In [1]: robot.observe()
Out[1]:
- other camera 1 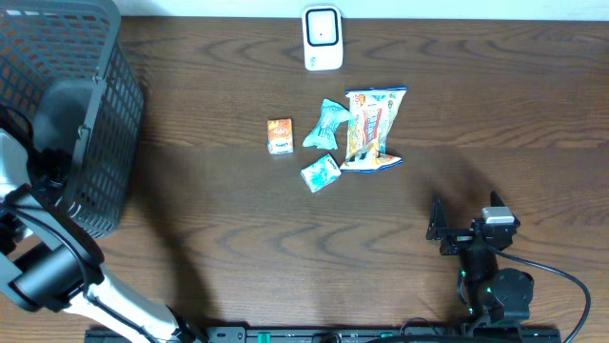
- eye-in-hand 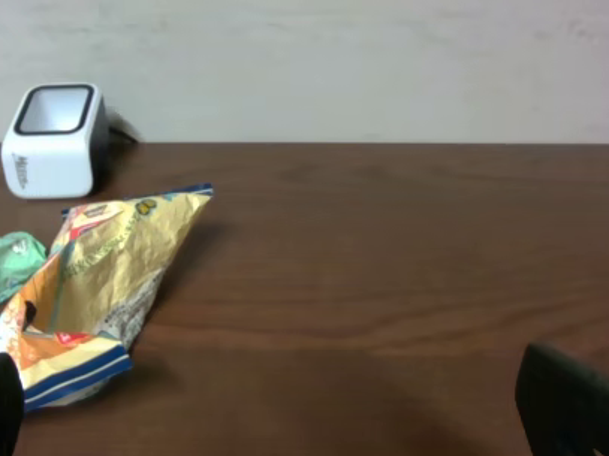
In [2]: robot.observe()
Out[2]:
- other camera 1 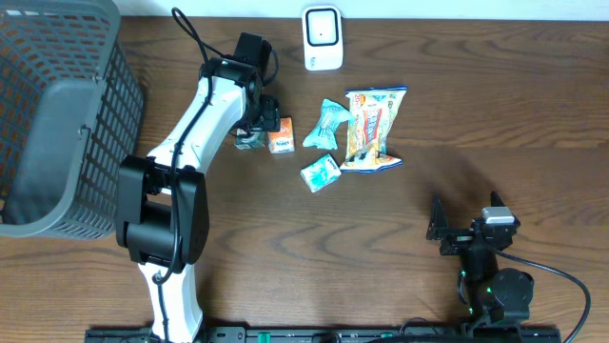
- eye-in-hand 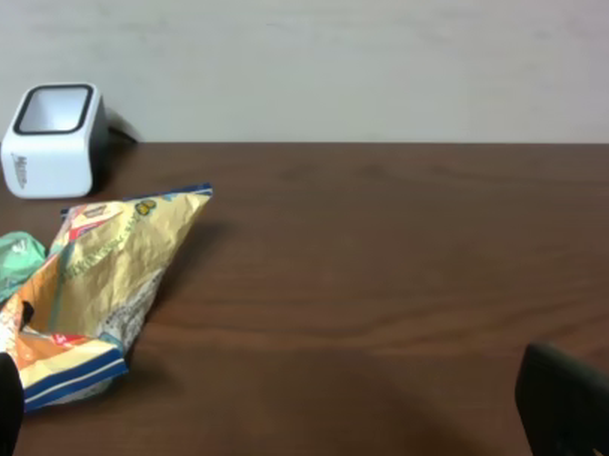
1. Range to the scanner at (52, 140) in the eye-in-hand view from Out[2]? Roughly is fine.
The camera is 456 millimeters from the scanner at (52, 140) in the eye-in-hand view from Out[2].
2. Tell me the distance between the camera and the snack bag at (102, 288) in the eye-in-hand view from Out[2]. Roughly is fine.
Estimated at 304 millimeters.
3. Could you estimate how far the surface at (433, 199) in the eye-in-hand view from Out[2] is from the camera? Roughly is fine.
Roughly 495 millimeters.
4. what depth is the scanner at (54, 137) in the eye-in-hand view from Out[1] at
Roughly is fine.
The depth is 458 millimeters.
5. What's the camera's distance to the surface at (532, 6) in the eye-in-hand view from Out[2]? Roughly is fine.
It's roughly 543 millimeters from the lens.
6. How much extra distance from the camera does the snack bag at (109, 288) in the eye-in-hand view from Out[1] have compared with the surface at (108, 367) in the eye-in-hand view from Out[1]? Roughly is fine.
I'd say 67 millimeters.
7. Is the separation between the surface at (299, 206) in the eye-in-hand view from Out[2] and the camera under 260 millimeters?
no
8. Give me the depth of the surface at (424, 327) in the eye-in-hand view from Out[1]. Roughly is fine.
Depth: 341 millimeters.
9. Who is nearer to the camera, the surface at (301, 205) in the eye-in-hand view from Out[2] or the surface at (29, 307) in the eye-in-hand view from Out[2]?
The surface at (29, 307) in the eye-in-hand view from Out[2] is nearer.
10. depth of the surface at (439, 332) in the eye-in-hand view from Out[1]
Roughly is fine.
Roughly 339 millimeters.
